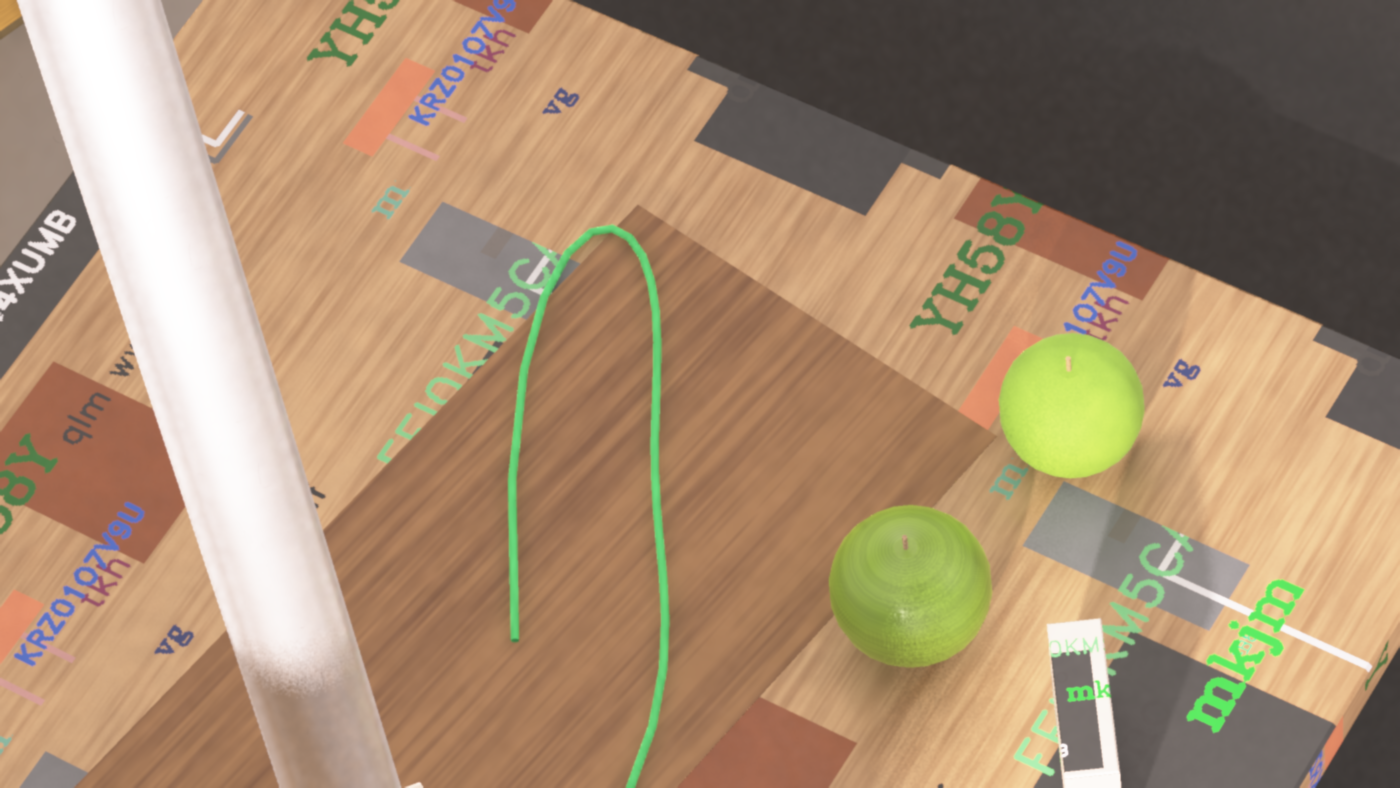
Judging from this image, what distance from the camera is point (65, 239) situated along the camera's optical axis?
2976mm

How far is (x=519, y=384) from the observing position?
2.90 metres

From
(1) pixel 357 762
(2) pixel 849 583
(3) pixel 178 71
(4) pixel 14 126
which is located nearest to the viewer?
(3) pixel 178 71

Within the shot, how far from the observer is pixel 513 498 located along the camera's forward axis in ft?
9.38

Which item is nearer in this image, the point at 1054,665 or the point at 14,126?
the point at 1054,665

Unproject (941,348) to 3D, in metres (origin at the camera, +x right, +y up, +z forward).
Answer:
(0.124, 0.023, 2.888)

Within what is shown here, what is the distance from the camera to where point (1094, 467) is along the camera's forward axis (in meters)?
2.81

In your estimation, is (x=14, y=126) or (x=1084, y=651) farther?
(x=14, y=126)

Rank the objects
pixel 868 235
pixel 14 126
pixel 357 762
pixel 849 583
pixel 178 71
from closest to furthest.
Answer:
pixel 178 71
pixel 357 762
pixel 849 583
pixel 868 235
pixel 14 126

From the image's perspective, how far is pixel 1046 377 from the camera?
2794 mm

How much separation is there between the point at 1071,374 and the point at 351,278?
400mm

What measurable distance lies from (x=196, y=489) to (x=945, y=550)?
485mm

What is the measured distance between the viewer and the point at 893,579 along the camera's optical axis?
2734mm

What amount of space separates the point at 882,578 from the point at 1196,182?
0.48 metres

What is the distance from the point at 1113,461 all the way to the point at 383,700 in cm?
38.2

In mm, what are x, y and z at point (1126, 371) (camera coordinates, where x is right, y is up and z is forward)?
(212, 11, 2804)

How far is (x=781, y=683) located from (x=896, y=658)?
0.07 m

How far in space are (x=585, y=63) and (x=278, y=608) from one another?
2.075 ft

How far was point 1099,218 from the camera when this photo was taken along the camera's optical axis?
3.21 meters

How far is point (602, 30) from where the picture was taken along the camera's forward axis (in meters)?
3.02

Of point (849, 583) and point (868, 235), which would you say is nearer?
point (849, 583)

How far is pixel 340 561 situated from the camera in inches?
112.30

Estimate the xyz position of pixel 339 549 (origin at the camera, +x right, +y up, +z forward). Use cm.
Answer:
(-18.2, -7.9, 285.6)
